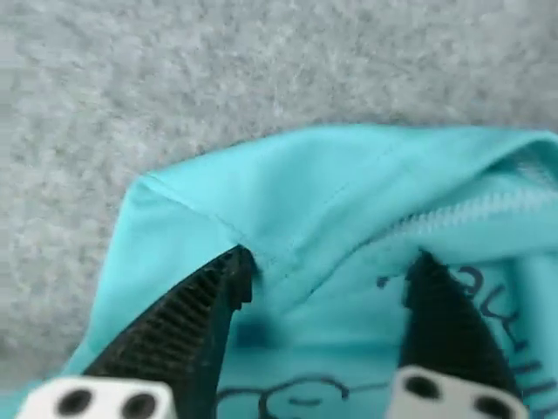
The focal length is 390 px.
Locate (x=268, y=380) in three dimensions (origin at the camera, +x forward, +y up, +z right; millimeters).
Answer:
(125, -56, -2)

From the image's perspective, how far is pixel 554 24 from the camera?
0.111m

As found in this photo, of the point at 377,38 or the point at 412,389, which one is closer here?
the point at 412,389

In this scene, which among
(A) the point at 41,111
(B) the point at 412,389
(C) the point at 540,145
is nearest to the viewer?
(B) the point at 412,389

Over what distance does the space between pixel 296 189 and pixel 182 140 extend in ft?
0.146

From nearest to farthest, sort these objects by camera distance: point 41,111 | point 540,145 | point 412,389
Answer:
point 412,389
point 540,145
point 41,111

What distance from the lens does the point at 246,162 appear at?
0.115 meters

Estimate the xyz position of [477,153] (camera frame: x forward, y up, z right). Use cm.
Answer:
(10.5, 1.3, 5.4)

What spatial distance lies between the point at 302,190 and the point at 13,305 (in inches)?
4.97

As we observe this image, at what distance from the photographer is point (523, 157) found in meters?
0.108

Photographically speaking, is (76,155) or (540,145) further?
(76,155)

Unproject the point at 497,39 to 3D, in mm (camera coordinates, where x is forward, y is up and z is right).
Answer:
(114, 47, 64)

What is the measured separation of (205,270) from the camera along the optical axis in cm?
11.5

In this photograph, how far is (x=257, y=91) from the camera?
126 millimetres

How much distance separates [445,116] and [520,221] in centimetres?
3.7

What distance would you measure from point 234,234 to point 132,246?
35mm

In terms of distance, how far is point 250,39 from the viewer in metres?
0.123

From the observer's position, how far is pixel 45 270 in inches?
5.95

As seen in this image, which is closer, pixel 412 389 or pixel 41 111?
pixel 412 389

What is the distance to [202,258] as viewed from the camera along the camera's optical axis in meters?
0.127

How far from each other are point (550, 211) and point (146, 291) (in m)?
0.122

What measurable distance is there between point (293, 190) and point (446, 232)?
0.148ft

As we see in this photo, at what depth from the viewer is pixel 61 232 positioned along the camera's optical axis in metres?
0.146
